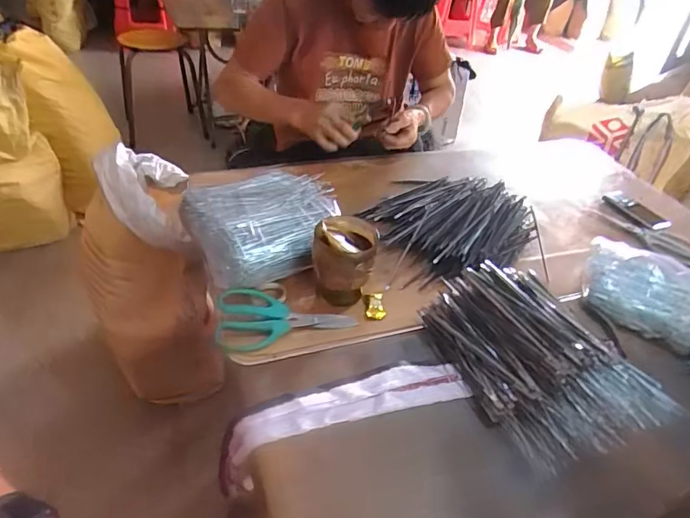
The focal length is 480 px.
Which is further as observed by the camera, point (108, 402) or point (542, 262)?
point (108, 402)

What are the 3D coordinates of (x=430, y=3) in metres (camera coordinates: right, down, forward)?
(0.163, -0.485, 0.918)

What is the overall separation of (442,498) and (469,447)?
0.062m

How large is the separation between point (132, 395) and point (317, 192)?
825mm

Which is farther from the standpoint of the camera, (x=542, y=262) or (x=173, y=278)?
(x=173, y=278)

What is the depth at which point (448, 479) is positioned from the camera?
535 mm

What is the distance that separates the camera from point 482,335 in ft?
2.085

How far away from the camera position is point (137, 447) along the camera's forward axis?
1.243 metres

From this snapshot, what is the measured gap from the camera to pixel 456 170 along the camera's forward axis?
3.627ft

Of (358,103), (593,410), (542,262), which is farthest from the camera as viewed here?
(358,103)

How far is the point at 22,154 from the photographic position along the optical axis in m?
1.496

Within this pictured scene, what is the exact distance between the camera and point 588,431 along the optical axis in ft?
1.729

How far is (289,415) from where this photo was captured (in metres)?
0.544

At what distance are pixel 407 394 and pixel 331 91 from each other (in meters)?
0.803

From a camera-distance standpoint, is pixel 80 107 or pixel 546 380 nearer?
pixel 546 380

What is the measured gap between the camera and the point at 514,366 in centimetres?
58.4

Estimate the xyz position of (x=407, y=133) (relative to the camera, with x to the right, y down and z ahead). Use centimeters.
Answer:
(13.5, -27.2, 104.7)

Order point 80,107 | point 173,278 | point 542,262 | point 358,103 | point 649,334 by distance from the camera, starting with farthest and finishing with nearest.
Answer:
point 80,107 → point 358,103 → point 173,278 → point 542,262 → point 649,334

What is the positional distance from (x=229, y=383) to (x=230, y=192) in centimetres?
64.2

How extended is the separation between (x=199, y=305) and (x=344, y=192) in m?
0.420

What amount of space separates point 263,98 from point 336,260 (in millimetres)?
566

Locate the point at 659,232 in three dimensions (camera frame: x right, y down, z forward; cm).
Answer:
(61.3, -5.2, 94.5)

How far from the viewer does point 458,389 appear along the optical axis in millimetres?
599
